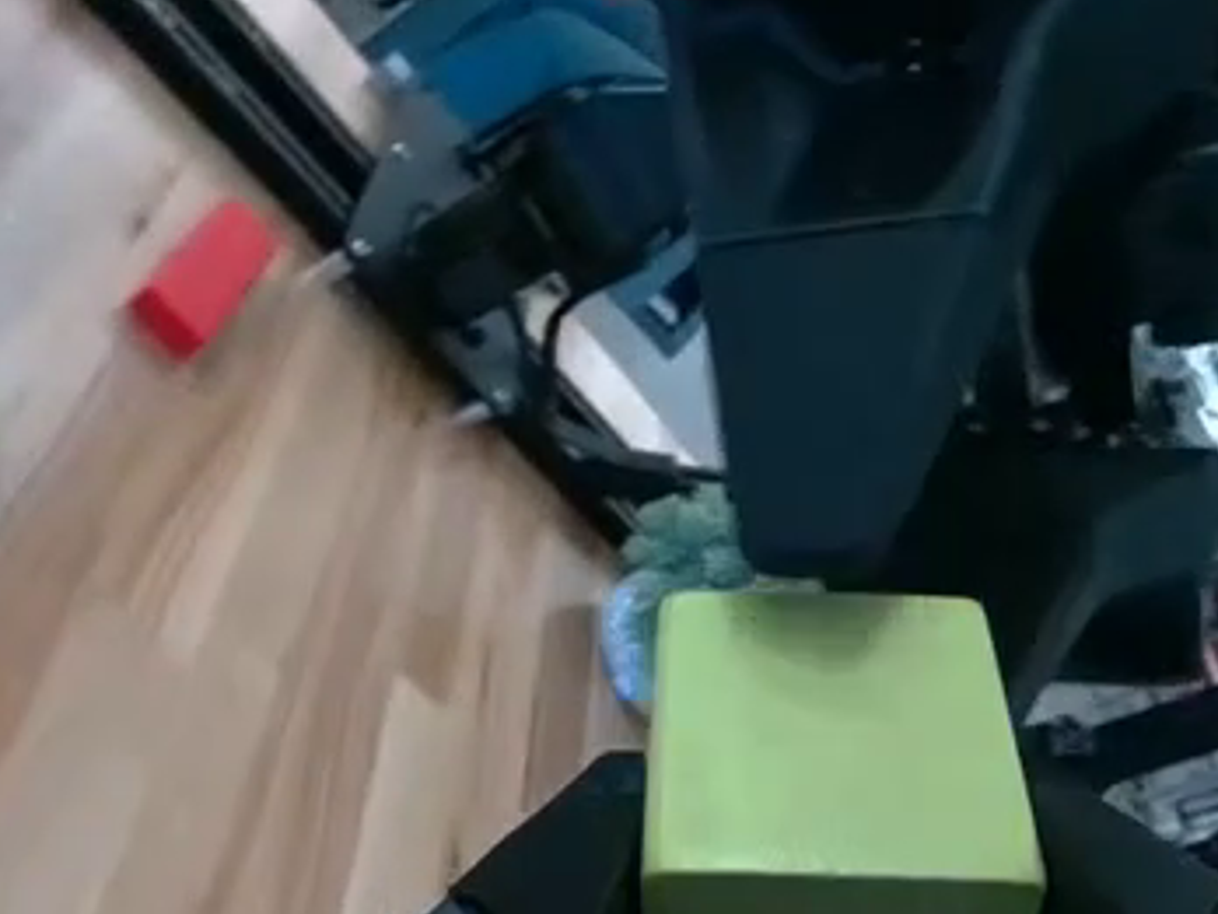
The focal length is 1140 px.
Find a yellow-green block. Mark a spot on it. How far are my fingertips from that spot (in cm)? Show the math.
Where the fingertips would meet: at (812, 811), depth ~ 11.0 cm
Yellow-green block: at (845, 859), depth ~ 8.2 cm
Ahead = object depth - fingertip depth = 8.2 - 11.0 = -2.8 cm
Right of the fingertips ~ 0.0 cm
Down from the fingertips ~ -0.1 cm
Total distance = sqrt(ahead**2 + right**2 + down**2) = sqrt((-2.8)**2 + 0.0**2 + (-0.1)**2) = 2.8 cm
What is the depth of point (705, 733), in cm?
8.9
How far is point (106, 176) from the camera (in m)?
0.446
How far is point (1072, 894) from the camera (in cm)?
7.9
